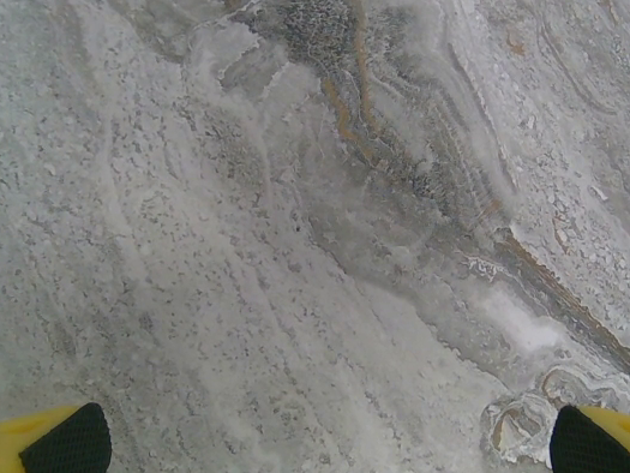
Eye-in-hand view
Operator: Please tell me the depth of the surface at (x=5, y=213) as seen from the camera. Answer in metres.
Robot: Approximately 0.116 metres.
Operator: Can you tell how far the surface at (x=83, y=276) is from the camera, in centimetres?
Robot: 11.9 centimetres, roughly.
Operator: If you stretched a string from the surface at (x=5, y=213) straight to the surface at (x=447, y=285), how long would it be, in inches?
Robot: Roughly 5.0 inches in a straight line.
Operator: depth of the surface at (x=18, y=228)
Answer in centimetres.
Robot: That's 11.6 centimetres.
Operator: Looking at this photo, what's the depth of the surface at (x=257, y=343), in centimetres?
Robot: 13.1 centimetres or so.
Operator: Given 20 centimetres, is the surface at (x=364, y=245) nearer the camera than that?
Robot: Yes
